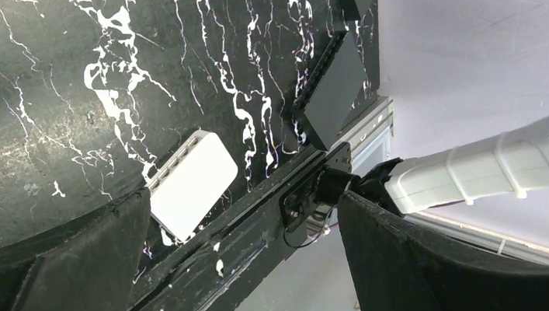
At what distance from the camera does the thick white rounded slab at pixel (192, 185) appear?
Approx. 0.343 meters
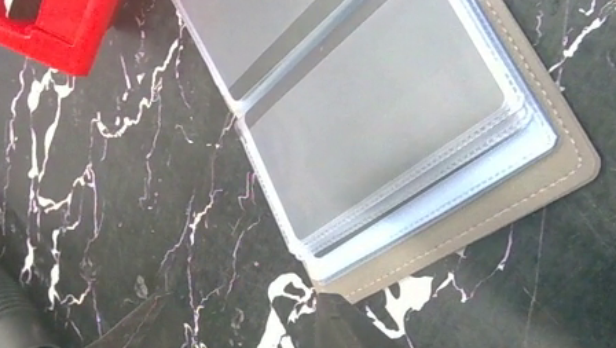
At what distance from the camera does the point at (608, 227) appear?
Approx. 0.165 meters
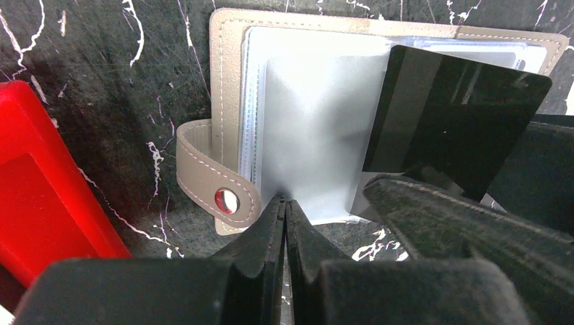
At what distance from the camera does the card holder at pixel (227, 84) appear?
Approx. 0.119 meters
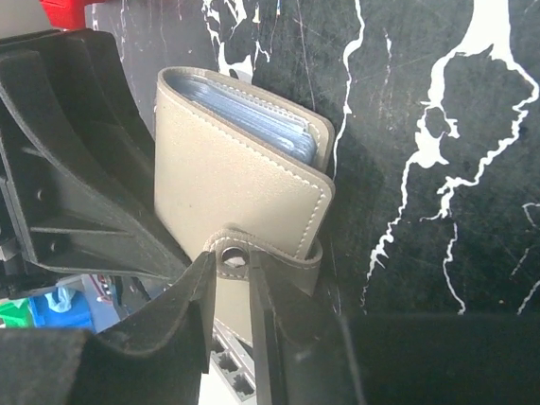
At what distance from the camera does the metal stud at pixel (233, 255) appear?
Approx. 0.152 meters
